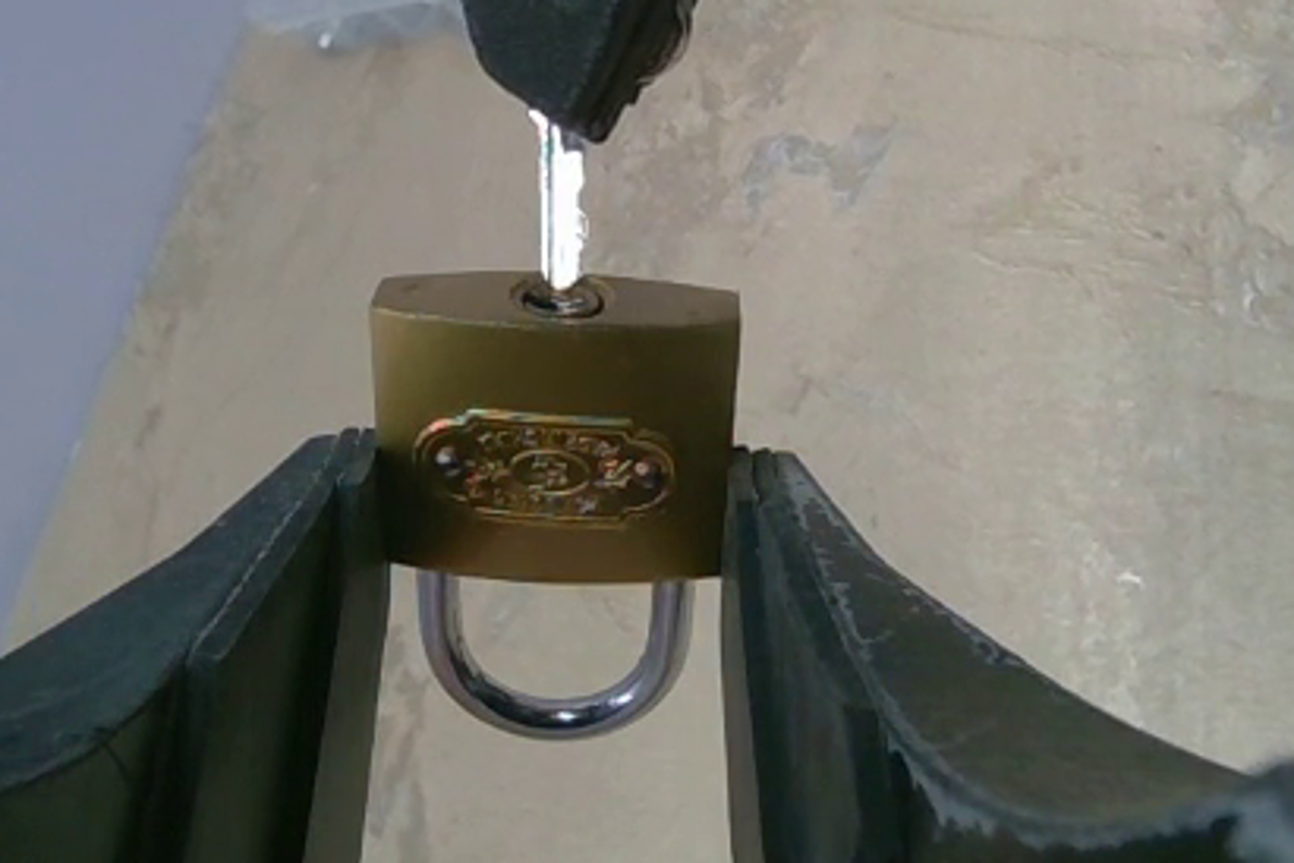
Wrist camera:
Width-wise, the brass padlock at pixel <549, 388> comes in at 35 millimetres.
